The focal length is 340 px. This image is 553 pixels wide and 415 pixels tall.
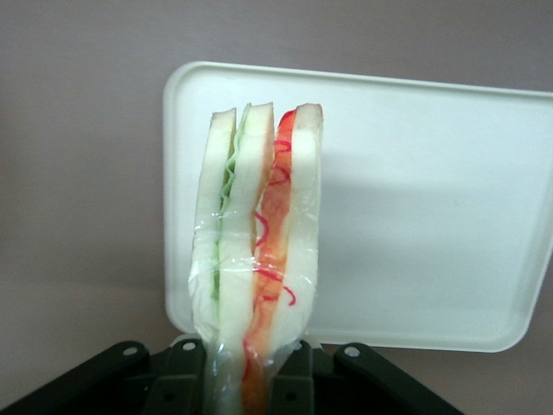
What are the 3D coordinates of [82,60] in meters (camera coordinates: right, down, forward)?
(-0.172, -0.133, 0.291)

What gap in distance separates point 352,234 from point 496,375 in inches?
9.69

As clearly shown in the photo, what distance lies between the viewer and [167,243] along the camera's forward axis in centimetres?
33.3

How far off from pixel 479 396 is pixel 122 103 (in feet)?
1.63

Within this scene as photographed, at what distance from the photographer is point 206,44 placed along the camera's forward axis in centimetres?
28.9

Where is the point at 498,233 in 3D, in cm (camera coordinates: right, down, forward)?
(22.0, 2.2, 33.4)

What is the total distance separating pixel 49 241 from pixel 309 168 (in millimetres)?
320

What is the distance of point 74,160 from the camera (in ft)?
1.03

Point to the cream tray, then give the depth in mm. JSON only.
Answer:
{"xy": [414, 216], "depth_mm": 328}

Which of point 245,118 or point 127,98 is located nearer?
point 245,118

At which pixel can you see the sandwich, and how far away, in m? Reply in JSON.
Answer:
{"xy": [254, 259], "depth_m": 0.117}

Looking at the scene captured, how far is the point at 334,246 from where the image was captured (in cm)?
33.4

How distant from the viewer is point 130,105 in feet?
0.99

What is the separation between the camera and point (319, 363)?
0.11 metres

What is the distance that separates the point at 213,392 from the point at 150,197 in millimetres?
249

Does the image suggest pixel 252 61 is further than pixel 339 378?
Yes

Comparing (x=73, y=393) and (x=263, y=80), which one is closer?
(x=73, y=393)

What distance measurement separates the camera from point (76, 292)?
34.9 centimetres

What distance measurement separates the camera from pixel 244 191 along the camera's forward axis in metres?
0.13
